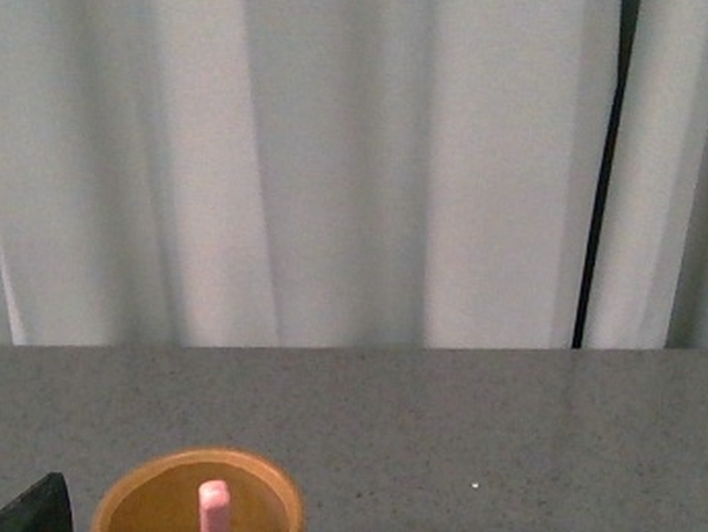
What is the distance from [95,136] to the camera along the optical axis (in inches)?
23.31

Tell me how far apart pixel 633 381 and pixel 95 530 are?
1.451 ft

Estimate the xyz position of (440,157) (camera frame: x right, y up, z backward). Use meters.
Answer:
(0.061, 0.076, -0.586)

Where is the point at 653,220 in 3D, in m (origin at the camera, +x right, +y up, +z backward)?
(0.219, 0.032, -0.608)

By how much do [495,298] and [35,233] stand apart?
356 mm

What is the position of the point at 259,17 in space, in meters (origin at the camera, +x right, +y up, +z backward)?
(-0.060, 0.158, -0.528)

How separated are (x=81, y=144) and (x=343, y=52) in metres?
0.199

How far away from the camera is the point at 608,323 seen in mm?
657

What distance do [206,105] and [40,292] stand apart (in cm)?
21.3

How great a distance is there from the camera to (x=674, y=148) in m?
0.581

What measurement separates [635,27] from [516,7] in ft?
0.315

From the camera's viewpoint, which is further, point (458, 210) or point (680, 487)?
point (458, 210)

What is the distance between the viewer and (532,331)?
656 mm

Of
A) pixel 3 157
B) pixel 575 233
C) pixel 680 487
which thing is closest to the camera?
pixel 680 487

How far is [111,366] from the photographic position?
2.078ft

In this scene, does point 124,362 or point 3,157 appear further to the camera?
point 124,362

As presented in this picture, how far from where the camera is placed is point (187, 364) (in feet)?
2.089

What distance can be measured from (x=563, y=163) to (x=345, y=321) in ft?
0.688

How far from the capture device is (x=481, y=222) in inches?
24.00

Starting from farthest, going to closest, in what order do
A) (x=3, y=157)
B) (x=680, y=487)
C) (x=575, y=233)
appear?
(x=575, y=233) > (x=3, y=157) > (x=680, y=487)

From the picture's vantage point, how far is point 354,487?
50.8 centimetres

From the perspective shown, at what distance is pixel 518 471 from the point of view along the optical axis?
20.60 inches

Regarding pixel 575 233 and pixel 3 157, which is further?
pixel 575 233
